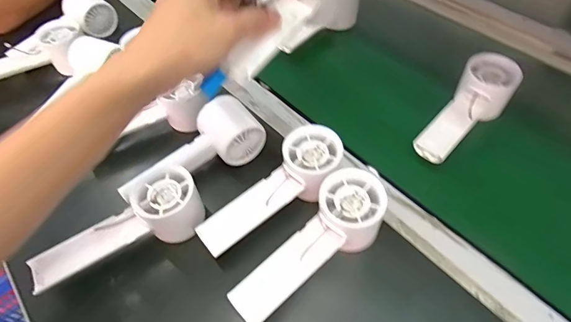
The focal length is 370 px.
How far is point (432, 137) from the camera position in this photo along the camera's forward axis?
39.4cm

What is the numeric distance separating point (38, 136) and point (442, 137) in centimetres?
36.3

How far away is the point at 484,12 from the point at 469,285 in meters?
0.458

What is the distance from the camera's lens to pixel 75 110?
0.236 metres

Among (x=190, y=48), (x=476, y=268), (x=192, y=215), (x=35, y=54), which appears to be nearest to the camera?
(x=190, y=48)

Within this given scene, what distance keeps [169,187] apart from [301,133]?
0.138 meters

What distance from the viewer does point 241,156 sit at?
40.9cm

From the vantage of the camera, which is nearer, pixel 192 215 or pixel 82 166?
pixel 82 166

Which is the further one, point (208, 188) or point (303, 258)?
point (208, 188)

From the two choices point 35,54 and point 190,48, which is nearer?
point 190,48

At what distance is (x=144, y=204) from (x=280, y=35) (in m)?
0.192

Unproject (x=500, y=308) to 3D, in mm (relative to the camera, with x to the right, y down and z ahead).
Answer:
(181, 124, 309)

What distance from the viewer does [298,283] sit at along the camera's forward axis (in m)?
0.305

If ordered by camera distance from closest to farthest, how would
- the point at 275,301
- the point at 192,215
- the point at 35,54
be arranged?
the point at 275,301, the point at 192,215, the point at 35,54

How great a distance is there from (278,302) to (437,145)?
0.230 metres

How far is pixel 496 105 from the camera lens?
0.416 meters

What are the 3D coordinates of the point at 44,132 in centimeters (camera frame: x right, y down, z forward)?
(-15.3, -1.8, 23.4)

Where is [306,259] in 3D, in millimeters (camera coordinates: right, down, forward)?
(19, 85, 318)

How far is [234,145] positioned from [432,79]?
17.17 inches

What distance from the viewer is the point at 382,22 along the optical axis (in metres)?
0.618

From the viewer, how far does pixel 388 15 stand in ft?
2.024

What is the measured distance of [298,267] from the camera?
31.4 centimetres

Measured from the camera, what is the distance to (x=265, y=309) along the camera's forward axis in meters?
0.294
